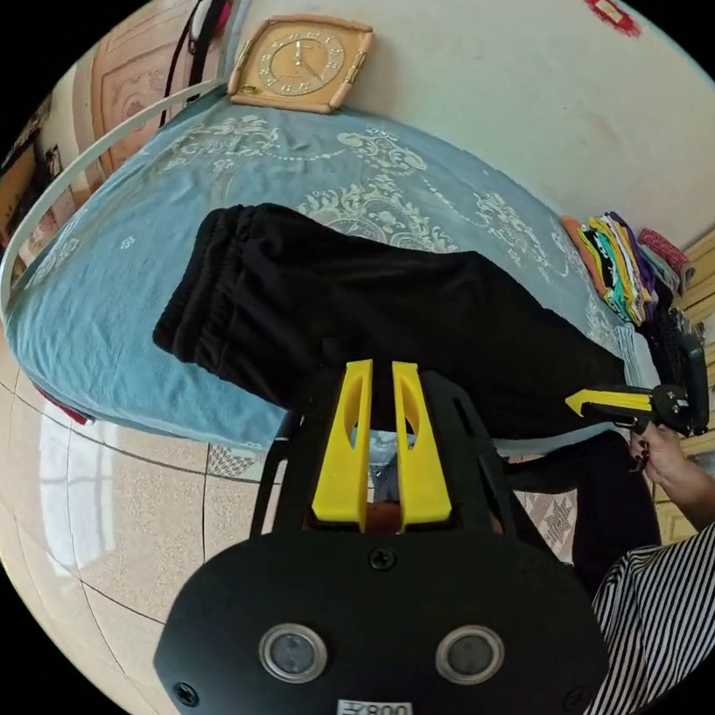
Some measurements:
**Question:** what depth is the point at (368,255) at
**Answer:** 39.9 centimeters

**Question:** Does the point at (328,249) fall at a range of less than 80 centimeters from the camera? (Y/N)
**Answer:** Y

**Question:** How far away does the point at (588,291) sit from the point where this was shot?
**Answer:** 72.8 centimeters

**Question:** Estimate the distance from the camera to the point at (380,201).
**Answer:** 51.4 centimeters

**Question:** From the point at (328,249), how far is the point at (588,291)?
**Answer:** 108.2 centimeters

